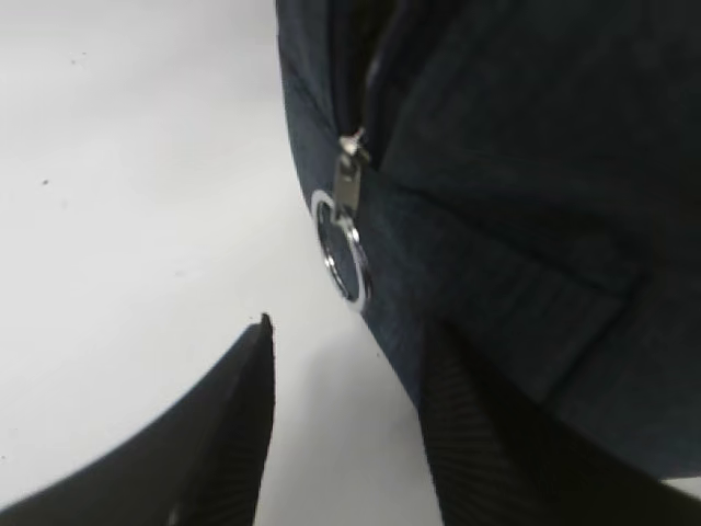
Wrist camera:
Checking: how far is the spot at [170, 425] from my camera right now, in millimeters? 80 mm
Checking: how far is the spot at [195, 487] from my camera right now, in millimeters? 66 mm
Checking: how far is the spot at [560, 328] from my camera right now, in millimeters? 108 mm
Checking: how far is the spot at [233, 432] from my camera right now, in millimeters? 87 mm
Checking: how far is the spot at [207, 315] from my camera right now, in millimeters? 186 mm
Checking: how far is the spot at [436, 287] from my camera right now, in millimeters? 118 mm
